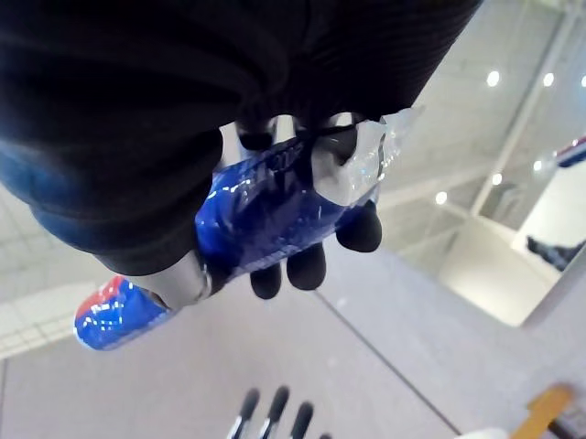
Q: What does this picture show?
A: A black robotic hand grips a shiny blue package above a pale surface, with the fingertips of another hand at the bottom and bright lights in the background.
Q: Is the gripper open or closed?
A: Closed around an object
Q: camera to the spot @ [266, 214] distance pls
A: 9.8 centimetres
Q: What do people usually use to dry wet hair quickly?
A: A hair dryer
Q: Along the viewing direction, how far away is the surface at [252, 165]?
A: 9.7 centimetres
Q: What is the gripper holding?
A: A shiny blue plastic package
